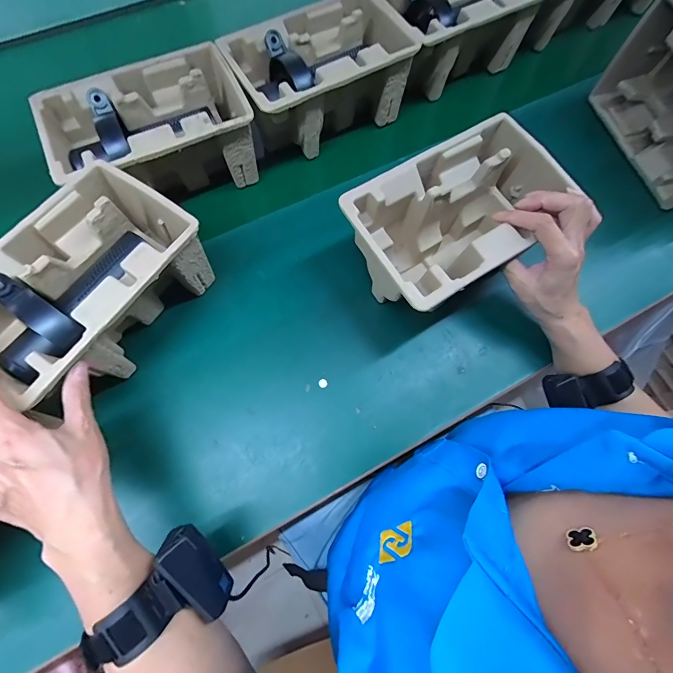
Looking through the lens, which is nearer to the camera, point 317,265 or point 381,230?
point 381,230

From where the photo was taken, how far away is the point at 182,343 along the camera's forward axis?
1.411 ft

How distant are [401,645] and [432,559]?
4.4 cm

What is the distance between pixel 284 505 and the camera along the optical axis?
14.67 inches

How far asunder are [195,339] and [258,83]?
0.355 metres

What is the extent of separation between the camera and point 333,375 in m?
0.415

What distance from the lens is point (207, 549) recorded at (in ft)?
0.940

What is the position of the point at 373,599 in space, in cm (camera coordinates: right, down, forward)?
(2.3, 16.3, 22.3)

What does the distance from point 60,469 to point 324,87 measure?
467mm

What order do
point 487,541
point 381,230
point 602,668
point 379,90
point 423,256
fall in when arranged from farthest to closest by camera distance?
point 379,90, point 423,256, point 381,230, point 487,541, point 602,668

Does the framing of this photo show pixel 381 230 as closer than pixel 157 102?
Yes

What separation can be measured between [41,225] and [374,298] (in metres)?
0.352

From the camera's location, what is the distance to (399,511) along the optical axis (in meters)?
0.257

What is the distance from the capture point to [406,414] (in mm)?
405

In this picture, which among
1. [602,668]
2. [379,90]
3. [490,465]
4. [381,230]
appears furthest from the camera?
[379,90]

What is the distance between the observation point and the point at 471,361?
42.6 cm

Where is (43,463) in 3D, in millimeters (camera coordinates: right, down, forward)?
(-214, 93, 263)

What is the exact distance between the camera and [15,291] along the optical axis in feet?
1.086

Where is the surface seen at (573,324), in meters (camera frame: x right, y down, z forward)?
(0.251, -0.013, 0.381)

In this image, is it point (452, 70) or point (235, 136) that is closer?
point (235, 136)

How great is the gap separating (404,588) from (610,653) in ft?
0.332

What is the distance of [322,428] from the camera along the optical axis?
398 mm

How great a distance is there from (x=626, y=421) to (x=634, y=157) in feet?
1.573
